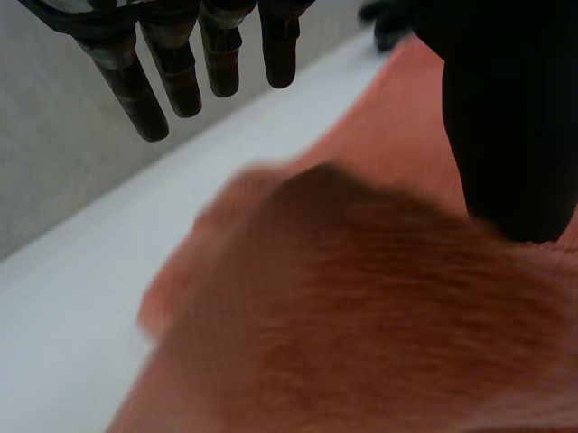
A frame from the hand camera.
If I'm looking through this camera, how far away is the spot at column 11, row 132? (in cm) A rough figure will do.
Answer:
Roughly 51 cm.
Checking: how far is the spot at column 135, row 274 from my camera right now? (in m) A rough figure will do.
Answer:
Roughly 0.28 m.
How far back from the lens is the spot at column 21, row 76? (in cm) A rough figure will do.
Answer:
Roughly 50 cm.
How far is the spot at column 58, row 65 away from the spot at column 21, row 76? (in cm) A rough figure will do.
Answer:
Roughly 5 cm.
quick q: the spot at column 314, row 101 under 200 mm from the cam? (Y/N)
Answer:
N.
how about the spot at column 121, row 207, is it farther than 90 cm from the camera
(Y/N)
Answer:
N.
